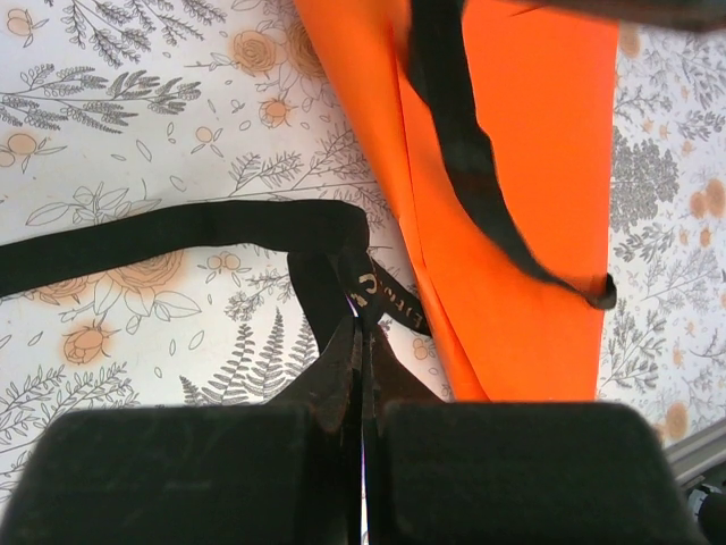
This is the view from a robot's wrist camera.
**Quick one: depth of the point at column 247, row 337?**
It's about 10.6 inches away.

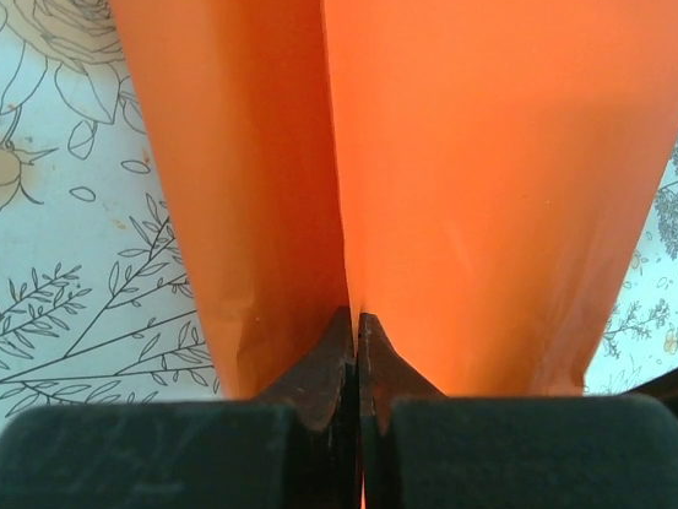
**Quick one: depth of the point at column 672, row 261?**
It's about 11.0 inches away.

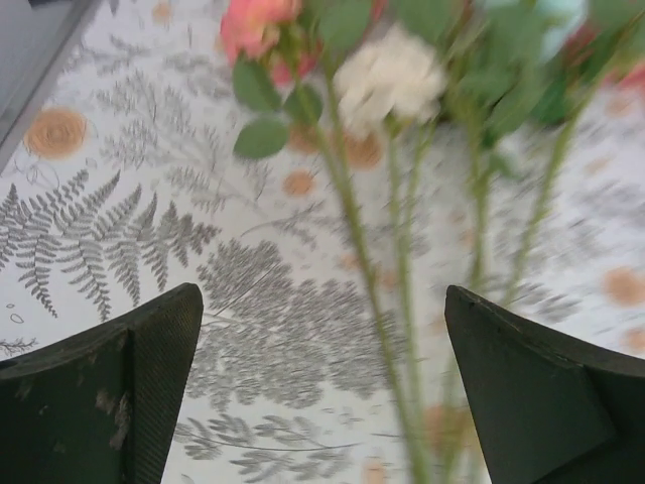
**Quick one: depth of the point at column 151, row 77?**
It's about 11.8 inches away.

